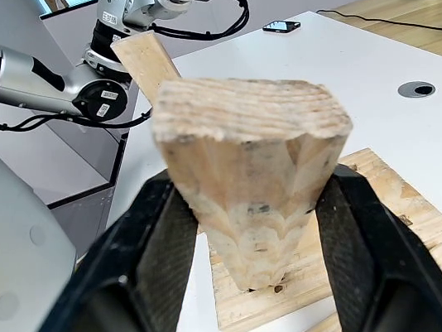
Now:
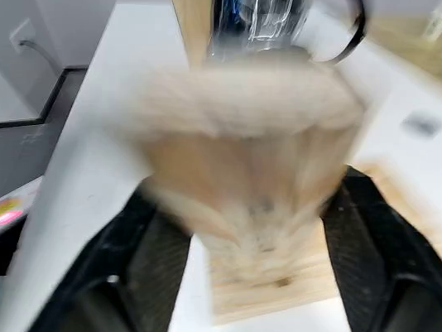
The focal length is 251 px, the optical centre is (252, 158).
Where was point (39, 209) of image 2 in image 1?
hidden
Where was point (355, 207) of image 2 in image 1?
on the gripper
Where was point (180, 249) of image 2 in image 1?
on the gripper
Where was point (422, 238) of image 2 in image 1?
on the gripper
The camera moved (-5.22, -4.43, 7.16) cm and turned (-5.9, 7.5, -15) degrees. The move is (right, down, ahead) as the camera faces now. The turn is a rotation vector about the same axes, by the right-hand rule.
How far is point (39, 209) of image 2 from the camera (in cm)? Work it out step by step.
Match in image 1: hidden, so can't triangulate
Depth by eye ≈ 28.4 cm
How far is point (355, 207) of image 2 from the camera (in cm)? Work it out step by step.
Match in image 1: it moves with the camera, so can't triangulate
Depth by eye ≈ 6.3 cm
